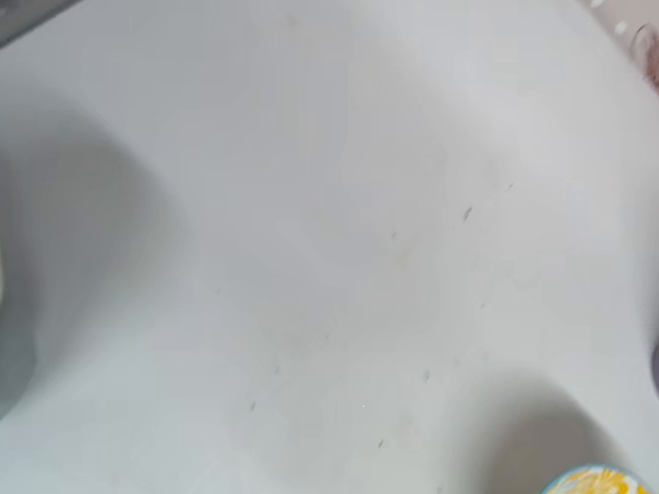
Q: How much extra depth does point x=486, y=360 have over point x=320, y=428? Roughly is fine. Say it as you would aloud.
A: two inches
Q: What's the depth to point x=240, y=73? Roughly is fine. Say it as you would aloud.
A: twelve inches
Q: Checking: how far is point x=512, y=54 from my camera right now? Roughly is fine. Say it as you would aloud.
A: sixteen inches
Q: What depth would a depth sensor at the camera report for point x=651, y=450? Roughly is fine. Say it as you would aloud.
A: thirteen inches
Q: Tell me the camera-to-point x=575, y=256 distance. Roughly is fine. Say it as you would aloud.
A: fourteen inches
